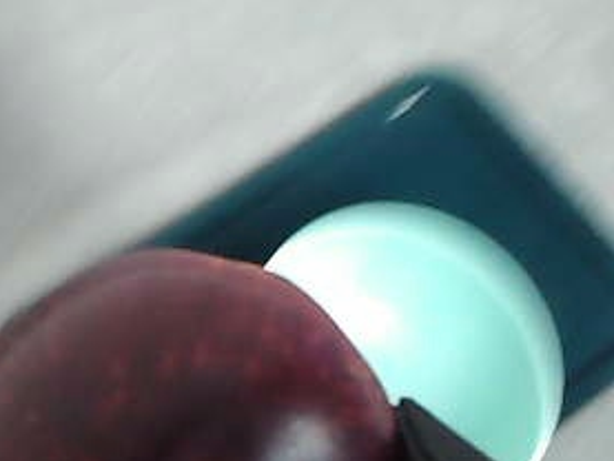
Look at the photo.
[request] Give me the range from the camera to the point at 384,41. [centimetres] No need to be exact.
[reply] 50
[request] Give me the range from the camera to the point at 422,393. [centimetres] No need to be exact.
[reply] 44
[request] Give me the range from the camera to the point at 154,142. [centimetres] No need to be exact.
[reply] 45
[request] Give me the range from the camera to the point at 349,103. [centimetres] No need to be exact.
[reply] 48
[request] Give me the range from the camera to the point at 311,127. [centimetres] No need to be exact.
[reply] 47
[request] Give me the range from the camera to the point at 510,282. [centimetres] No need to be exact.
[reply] 47
